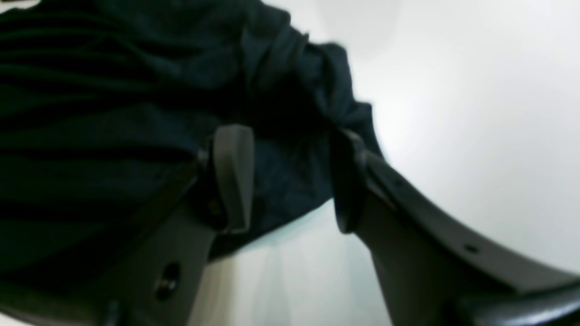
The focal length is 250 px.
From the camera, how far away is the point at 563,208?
0.705 ft

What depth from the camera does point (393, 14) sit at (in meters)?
0.24

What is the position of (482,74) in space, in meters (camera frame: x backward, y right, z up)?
(-0.239, 0.186, 0.087)

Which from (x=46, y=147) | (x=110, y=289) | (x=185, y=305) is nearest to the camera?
(x=110, y=289)

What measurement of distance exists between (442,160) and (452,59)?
0.11 meters

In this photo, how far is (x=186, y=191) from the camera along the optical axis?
74 millimetres

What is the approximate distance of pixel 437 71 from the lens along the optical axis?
0.23 meters

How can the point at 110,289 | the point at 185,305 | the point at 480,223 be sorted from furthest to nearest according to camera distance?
1. the point at 480,223
2. the point at 185,305
3. the point at 110,289

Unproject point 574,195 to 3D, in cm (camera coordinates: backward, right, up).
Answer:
(-22.1, 25.8, -3.0)

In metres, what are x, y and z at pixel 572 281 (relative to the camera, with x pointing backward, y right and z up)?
(-0.042, 0.048, -0.020)

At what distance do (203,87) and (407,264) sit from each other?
0.15 metres

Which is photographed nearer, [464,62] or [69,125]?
[69,125]

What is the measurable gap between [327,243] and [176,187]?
0.13m

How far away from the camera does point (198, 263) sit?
8.3 centimetres

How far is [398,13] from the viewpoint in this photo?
0.791 ft

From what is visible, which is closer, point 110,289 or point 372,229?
point 110,289

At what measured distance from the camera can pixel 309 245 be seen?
0.17m

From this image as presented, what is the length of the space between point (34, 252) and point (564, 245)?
377mm

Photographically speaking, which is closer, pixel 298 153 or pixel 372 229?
pixel 372 229

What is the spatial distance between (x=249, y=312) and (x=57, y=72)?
0.20 meters

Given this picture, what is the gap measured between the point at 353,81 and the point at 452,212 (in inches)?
5.26

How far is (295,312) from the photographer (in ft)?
0.53

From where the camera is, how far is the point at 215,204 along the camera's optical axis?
0.09 metres
